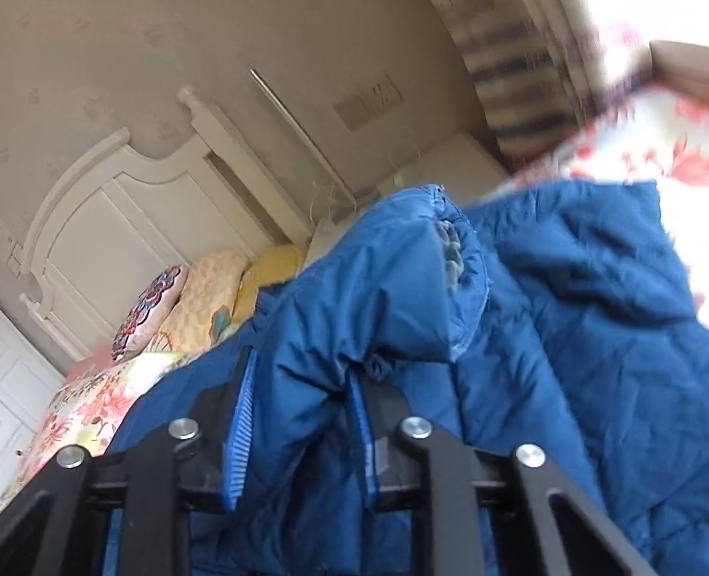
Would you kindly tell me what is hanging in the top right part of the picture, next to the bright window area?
A striped curtain.
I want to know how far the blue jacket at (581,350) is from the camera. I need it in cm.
14.9 centimeters
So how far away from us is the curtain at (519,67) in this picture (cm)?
57.0 centimeters
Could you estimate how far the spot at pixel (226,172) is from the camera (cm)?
105.4 centimeters
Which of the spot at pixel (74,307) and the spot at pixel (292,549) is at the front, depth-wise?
the spot at pixel (292,549)
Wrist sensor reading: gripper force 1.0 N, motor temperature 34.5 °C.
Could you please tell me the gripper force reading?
1.0 N
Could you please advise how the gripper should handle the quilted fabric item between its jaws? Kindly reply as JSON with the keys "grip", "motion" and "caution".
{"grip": "gentle but secure, holding a thick fold of the fabric", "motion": "lift slowly and smoothly", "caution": "avoid pulling hard, as the fabric could snag or tear"}
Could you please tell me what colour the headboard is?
The headboard is a creamy white.
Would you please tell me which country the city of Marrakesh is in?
Marrakesh is in Morocco.
